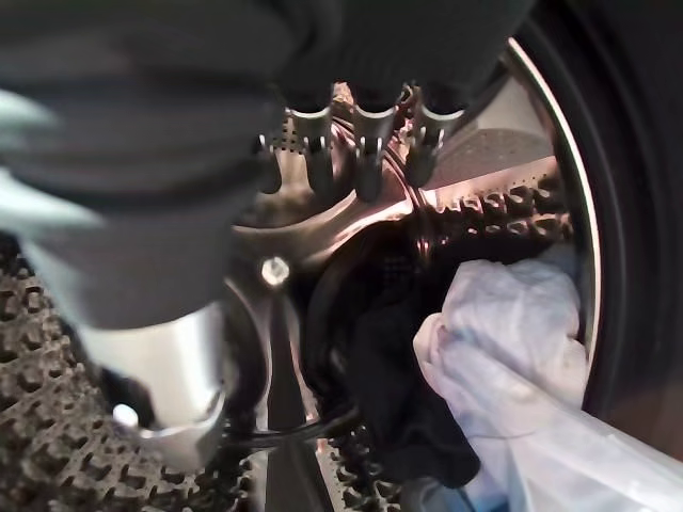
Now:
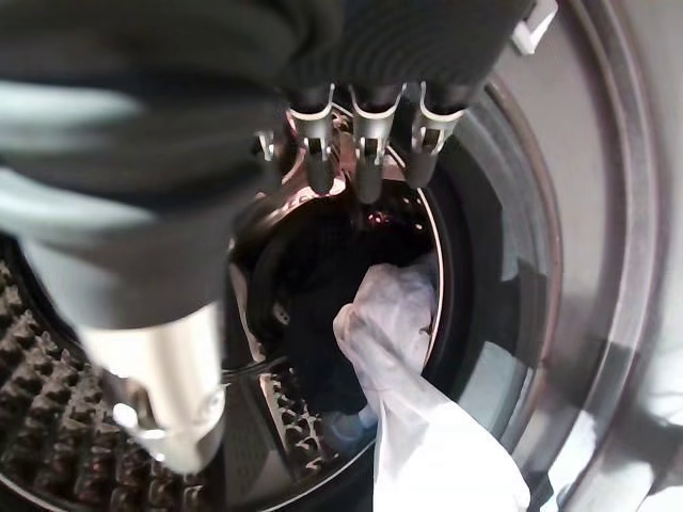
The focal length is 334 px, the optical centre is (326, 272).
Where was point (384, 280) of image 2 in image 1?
[487, 274]
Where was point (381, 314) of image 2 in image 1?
[491, 317]
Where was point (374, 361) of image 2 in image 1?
[490, 389]
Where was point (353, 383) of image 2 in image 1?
[453, 435]
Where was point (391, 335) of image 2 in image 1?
[514, 347]
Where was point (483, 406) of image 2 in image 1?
out of view
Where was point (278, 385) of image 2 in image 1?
[335, 453]
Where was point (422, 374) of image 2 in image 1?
[584, 411]
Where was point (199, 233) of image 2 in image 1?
on the gripper
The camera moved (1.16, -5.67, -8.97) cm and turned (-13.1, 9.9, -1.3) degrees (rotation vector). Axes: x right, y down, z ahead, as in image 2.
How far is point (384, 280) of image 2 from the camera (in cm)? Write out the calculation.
Same point in image 1: (487, 274)
Lens distortion: small
With the camera's turn undone = (487, 274) rotated by (13.1, -9.9, 1.3) degrees = (424, 202)
Disparity in y = 202 - 280 = -78 px
Pixels from centre = 202 - 272 = -70 px
Depth = (focal length · move down - pixels from centre · move ahead) / disparity = (334 · (-5.67) - (-70) · (-8.97)) / (-78) = (-1893.78 - 627.9) / (-78) = -2521.68 / (-78) = 32.3 cm
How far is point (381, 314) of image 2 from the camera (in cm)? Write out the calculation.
Same point in image 1: (491, 317)
Lens distortion: small
With the camera's turn undone = (491, 317) rotated by (13.1, -9.9, 1.3) degrees = (423, 243)
Disparity in y = 243 - 314 = -71 px
Pixels from centre = 243 - 272 = -29 px
Depth = (focal length · move down - pixels from centre · move ahead) / disparity = (334 · (-5.67) - (-29) · (-8.97)) / (-71) = (-1893.78 - 260.13) / (-71) = -2153.91 / (-71) = 30.3 cm
